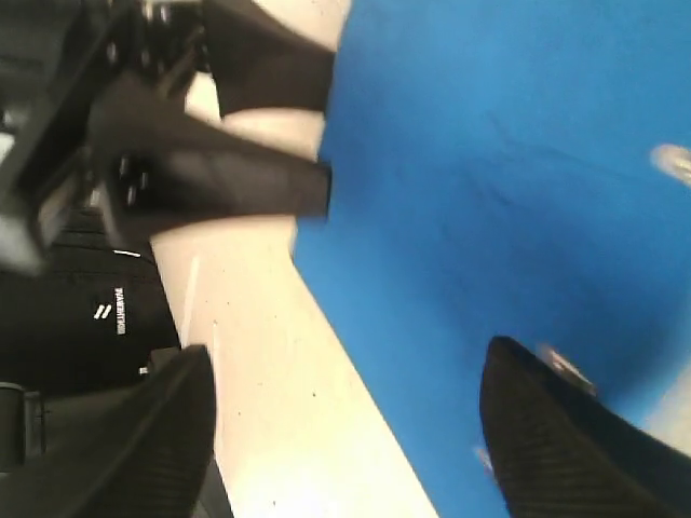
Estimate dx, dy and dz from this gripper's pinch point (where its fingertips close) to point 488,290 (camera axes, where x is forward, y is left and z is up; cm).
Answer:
(4.6, -4.3, 1.7)

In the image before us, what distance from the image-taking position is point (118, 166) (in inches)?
6.19

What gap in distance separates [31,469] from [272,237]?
0.25 metres

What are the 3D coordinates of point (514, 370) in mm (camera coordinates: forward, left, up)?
(99, -32, -25)

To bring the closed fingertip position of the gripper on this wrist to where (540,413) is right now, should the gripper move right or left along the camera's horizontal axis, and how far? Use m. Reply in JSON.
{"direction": "right", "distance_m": 0.030}

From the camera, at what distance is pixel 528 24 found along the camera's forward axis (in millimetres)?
151

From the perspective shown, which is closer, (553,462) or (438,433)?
(553,462)

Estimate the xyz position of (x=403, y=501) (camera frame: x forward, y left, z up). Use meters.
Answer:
(0.212, -0.023, -0.104)

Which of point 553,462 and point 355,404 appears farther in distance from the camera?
point 355,404

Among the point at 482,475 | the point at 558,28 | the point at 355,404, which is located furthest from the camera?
the point at 355,404

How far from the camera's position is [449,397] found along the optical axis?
18.4 cm

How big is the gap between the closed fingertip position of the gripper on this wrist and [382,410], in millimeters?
106

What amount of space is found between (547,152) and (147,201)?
0.388 ft

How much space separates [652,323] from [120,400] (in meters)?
0.43

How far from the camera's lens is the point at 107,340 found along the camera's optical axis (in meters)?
0.53

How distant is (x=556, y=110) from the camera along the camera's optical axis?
0.475ft

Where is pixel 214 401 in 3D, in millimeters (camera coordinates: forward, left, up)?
(115, 28, -35)

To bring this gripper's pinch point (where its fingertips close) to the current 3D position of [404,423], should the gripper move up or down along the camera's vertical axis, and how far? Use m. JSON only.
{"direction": "down", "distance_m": 0.038}

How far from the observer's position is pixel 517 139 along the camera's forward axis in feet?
0.51

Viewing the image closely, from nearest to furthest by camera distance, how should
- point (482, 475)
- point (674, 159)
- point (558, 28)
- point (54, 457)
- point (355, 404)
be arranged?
1. point (54, 457)
2. point (674, 159)
3. point (558, 28)
4. point (482, 475)
5. point (355, 404)

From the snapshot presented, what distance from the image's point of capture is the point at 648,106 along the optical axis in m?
0.12

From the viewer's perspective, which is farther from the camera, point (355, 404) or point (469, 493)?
point (355, 404)

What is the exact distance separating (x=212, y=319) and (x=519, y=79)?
337 mm

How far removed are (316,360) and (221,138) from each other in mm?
151

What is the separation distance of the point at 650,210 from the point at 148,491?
119 millimetres

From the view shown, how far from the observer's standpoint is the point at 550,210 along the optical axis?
0.15 m

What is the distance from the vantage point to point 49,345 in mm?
497
